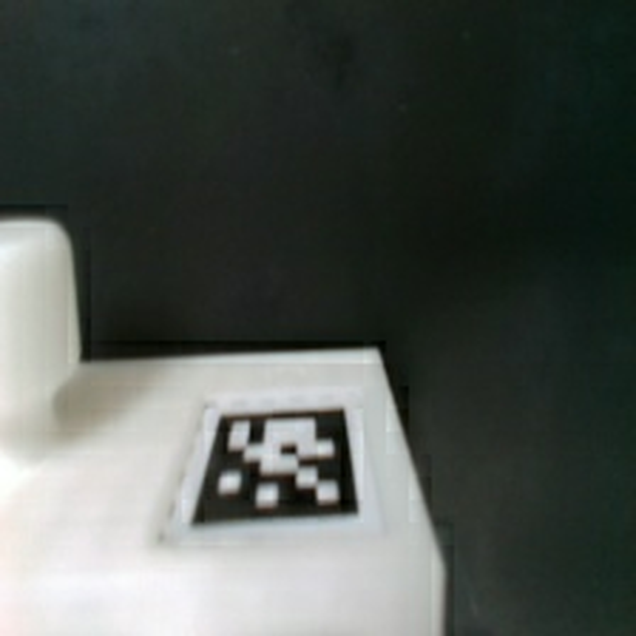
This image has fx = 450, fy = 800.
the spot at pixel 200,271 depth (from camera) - 8.5 cm.
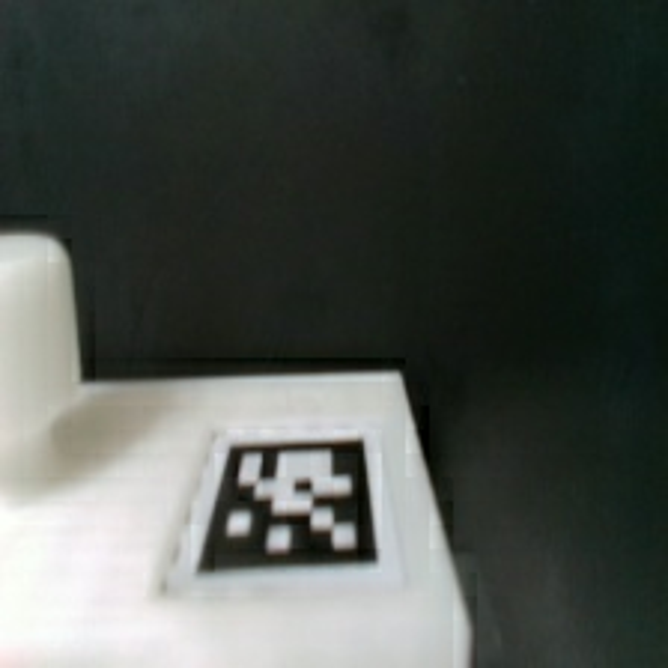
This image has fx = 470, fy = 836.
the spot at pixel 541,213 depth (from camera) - 8.5 cm.
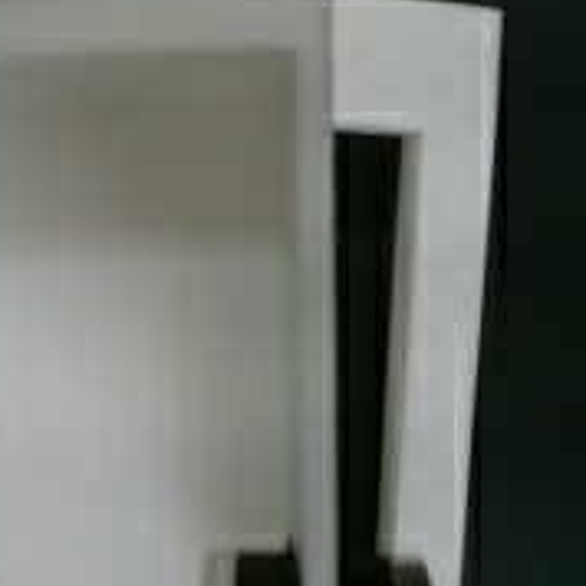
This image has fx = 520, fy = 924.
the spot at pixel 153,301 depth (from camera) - 13.2 cm.
